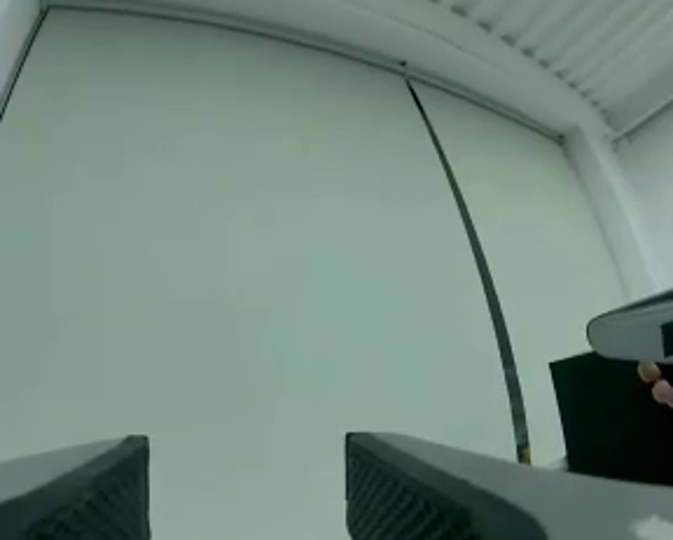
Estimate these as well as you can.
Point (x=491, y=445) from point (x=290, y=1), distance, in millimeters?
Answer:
1917 mm.
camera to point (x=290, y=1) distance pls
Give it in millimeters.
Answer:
1332 mm.
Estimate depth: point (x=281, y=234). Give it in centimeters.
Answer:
100.8 cm.
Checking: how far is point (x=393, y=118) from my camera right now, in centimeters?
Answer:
156.2 cm.
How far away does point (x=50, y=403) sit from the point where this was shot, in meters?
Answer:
0.549 m.
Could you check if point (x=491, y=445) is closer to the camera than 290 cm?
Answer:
Yes.
